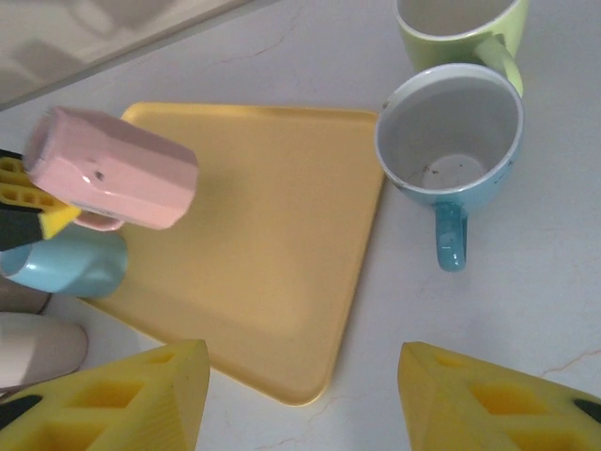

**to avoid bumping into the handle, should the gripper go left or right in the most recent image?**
left

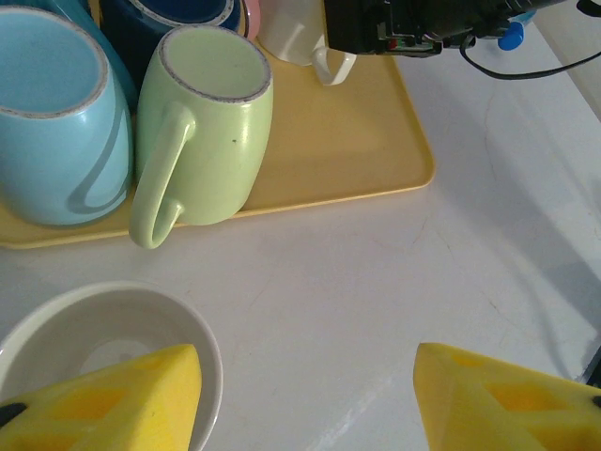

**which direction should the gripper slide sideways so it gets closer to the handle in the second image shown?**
left

